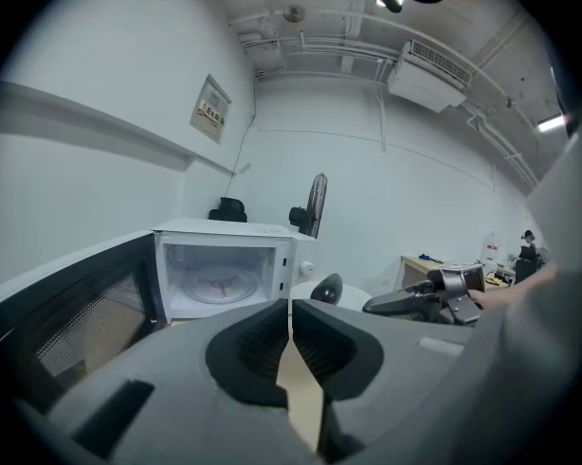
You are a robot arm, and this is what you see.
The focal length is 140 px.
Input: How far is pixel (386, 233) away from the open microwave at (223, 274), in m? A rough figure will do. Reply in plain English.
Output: They're about 1.8 meters apart.
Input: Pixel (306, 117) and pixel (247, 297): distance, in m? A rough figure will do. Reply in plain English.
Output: They're about 2.0 meters apart.
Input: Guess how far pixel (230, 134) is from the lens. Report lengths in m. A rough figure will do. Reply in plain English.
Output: It's 1.4 meters away.
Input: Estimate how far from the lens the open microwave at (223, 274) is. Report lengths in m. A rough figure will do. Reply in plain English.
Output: The camera is 0.5 meters from the open microwave at (223, 274).
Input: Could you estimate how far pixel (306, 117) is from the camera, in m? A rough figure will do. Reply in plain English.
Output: The camera is 1.5 meters from pixel (306, 117).
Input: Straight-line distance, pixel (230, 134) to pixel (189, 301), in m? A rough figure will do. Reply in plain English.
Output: Around 1.7 meters.
